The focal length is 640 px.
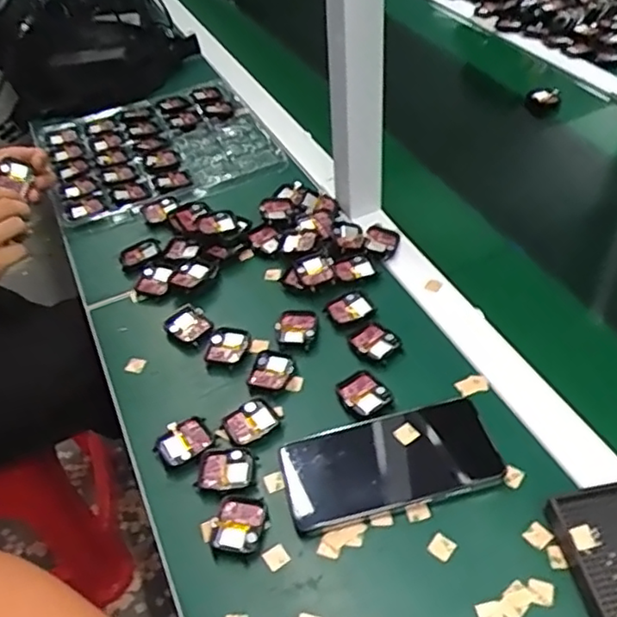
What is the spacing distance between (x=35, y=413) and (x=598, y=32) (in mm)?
991

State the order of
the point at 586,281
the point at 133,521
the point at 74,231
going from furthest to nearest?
1. the point at 133,521
2. the point at 586,281
3. the point at 74,231

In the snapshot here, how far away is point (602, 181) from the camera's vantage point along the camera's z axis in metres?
0.89

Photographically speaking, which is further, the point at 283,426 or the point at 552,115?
the point at 552,115

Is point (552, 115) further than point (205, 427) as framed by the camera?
Yes

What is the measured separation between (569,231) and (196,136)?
0.55m

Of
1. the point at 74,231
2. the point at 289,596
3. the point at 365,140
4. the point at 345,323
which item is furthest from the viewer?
the point at 74,231

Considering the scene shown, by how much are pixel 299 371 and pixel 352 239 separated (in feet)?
0.60

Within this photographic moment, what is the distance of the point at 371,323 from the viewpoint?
604 mm

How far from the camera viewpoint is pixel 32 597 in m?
0.37

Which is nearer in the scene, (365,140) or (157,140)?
(365,140)

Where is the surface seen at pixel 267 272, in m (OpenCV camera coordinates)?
(-0.043, -0.037, 0.670)

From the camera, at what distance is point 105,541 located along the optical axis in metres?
1.13

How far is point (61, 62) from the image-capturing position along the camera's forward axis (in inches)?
41.61

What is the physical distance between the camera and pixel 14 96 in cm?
107.0

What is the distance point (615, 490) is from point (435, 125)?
1.440 ft

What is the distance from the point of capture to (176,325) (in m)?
0.62

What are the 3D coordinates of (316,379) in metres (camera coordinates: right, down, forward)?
(0.007, 0.063, 0.570)

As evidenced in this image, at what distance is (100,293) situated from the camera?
681 mm

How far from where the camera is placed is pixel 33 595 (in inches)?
14.50

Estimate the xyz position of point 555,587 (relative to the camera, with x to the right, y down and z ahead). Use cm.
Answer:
(16.6, 18.7, 42.9)

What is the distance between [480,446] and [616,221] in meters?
0.61

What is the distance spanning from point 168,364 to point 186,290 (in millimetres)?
85
